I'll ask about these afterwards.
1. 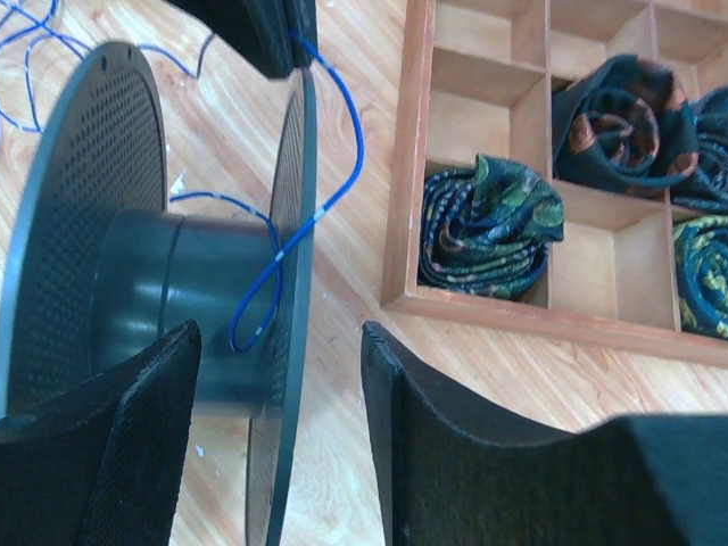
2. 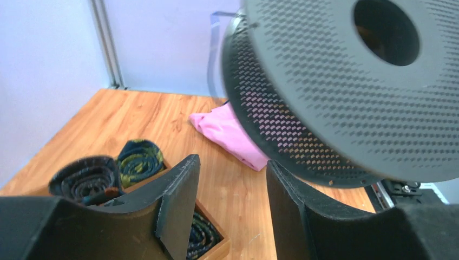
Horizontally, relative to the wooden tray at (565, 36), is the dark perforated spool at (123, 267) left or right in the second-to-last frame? left
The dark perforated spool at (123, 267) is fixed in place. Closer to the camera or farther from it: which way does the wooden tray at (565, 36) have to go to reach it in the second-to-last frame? closer
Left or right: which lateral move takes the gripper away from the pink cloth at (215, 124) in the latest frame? right
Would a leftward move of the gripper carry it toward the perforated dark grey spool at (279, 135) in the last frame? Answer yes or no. no
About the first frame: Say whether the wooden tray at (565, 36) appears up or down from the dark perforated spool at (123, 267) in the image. up
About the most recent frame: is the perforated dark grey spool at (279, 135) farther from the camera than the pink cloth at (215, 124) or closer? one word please closer
